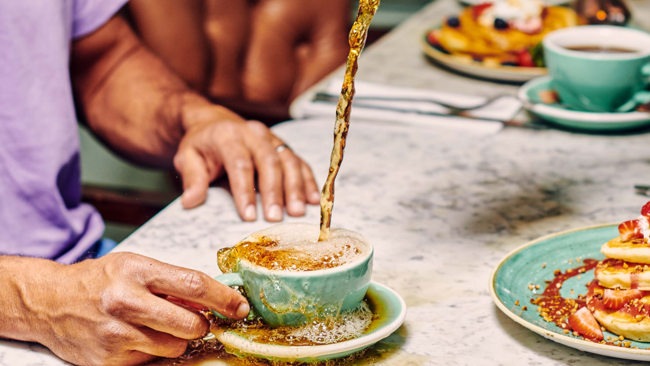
Q1. From the folded napkin at (x=413, y=109), how far is the teal plate at (x=587, y=246)? (in m) Roughly is fine.
A1. 0.4m

Q2. For this image, is the camera closer to point (x=42, y=70) or not, when compared with point (x=210, y=52)?
A2. Yes

Q3. depth of the teal plate at (x=587, y=246)
(in m) Roughly is fine.
A3. 1.0m

Q4. How far off is the folded napkin at (x=413, y=109) from whoever took this picture? (in m) Roughly is fine.
A4. 1.3m

Q5. How far into the scene is point (x=603, y=42), counting from the camera? (in m) Roughly is fine.
A5. 1.3m

Q6. In three-dimensional space, how far apart are point (x=210, y=52) and point (x=491, y=26)? (in m) Roughly is fine.
A6. 0.5m

